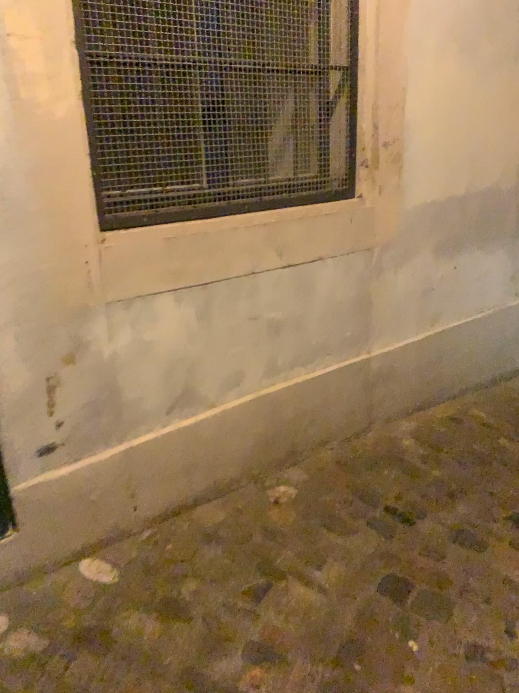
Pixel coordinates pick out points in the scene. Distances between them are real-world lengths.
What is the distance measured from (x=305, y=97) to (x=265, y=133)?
251 mm

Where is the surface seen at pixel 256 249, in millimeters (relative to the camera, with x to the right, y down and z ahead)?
(-5, -290, 1865)

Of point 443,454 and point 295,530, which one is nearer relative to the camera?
point 295,530

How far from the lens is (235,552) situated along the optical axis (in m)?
1.76

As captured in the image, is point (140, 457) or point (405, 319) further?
point (405, 319)

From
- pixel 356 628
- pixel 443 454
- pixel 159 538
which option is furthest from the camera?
pixel 443 454

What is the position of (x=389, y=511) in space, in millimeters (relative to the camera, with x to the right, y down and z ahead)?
(446, 587, 1965)

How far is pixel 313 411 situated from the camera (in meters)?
2.21

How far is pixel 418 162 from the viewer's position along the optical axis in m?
2.29

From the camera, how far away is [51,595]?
1575mm

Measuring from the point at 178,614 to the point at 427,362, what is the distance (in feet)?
5.28

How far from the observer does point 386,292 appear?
2.35 metres

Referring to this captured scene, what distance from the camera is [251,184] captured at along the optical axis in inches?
76.1

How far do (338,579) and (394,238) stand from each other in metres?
1.30

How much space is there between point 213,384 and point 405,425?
3.54ft

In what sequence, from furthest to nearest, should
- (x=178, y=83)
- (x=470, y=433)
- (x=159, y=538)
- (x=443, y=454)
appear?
(x=470, y=433), (x=443, y=454), (x=159, y=538), (x=178, y=83)

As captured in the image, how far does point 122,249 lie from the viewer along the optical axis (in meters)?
1.57

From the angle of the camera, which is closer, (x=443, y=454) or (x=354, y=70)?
(x=354, y=70)

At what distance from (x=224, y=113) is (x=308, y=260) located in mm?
556

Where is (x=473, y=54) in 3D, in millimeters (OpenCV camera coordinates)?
(871, -1154, 2342)

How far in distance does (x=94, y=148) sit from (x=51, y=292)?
406 mm

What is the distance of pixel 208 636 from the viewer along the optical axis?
4.84 feet

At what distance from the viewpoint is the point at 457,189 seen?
8.12 ft
